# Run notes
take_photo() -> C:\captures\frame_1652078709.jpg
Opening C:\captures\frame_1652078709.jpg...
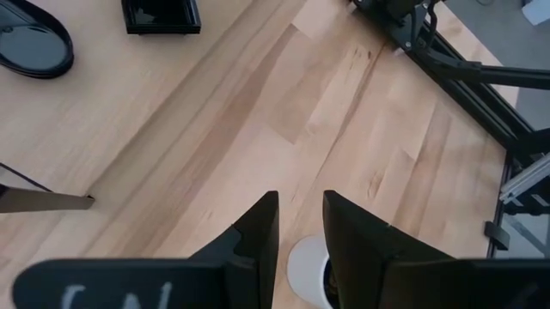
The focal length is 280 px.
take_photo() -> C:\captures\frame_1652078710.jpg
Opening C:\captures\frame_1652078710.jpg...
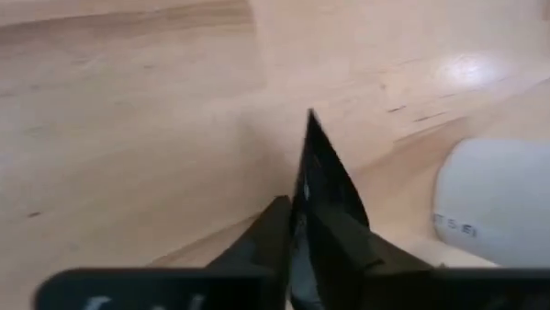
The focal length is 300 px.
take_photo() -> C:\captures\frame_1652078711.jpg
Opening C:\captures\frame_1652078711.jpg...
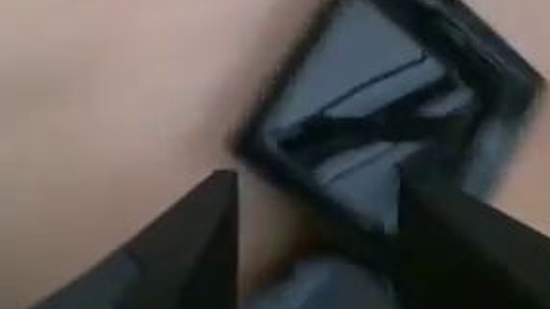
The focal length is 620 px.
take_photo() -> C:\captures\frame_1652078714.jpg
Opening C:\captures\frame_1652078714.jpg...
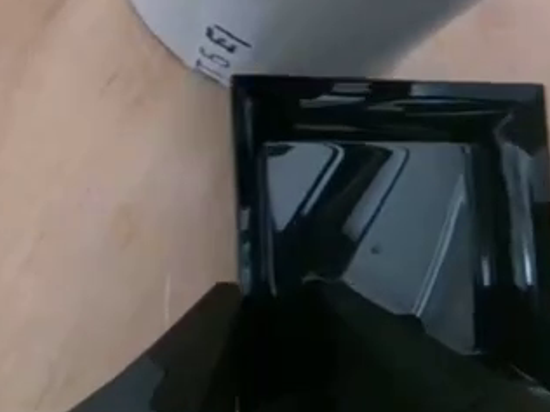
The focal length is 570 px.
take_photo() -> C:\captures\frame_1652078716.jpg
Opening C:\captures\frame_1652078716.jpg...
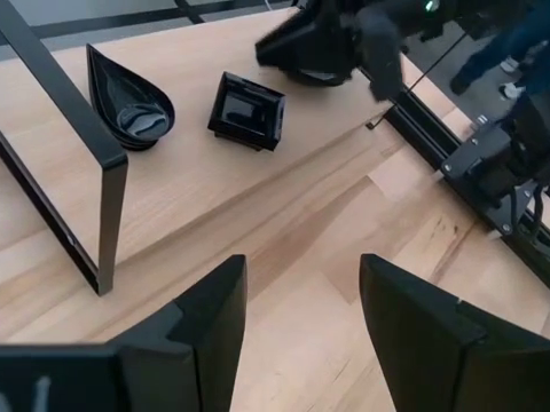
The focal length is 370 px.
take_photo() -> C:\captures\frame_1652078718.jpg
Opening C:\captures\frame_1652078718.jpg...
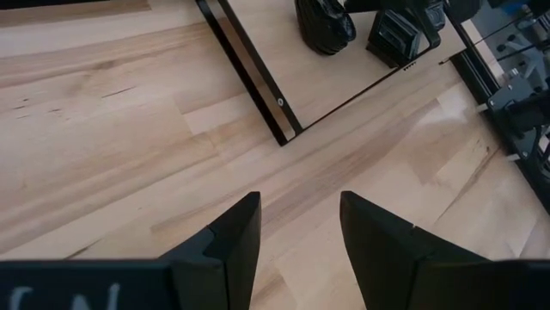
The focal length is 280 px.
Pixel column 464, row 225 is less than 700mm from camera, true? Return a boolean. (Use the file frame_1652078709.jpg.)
True
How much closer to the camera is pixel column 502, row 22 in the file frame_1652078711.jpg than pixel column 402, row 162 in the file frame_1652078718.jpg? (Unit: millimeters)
206mm.
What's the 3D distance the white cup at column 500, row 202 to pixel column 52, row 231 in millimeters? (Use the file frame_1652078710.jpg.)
193mm.
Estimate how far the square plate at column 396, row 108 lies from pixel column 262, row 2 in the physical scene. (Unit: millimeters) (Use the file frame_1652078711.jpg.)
40mm.
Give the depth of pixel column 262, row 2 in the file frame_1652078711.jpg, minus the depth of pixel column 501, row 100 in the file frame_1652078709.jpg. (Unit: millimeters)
-382mm.
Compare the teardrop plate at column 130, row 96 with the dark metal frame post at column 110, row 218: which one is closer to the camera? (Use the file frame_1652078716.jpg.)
The dark metal frame post.
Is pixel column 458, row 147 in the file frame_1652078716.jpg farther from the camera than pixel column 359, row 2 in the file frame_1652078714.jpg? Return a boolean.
True
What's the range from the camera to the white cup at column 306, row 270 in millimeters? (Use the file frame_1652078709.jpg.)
272mm.
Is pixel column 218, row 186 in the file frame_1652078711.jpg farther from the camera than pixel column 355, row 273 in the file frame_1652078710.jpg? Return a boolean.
True
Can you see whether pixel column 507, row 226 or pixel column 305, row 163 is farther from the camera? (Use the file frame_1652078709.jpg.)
Pixel column 507, row 226.
